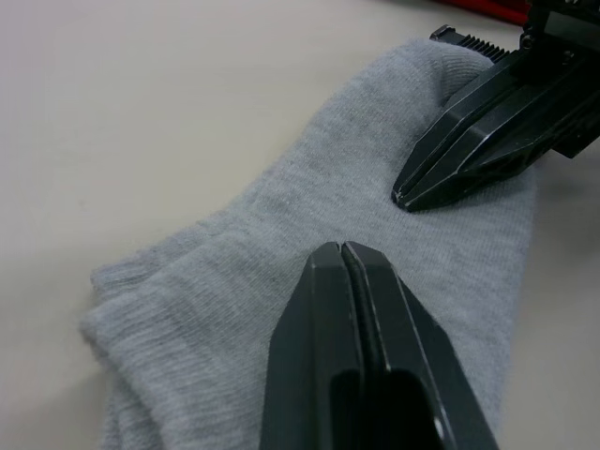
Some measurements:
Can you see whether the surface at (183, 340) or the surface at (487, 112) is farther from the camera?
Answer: The surface at (487, 112) lies farther out.
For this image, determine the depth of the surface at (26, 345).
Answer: That's 87 mm.
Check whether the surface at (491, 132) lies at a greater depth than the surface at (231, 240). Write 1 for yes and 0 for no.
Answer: 1
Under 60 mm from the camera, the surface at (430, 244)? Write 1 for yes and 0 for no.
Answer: 0
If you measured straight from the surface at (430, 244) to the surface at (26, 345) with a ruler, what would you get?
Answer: It's about 108 mm.
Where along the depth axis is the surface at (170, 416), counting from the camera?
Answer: I'd say 63 mm.
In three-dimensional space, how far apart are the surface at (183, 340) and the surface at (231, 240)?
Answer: Estimated: 28 mm.
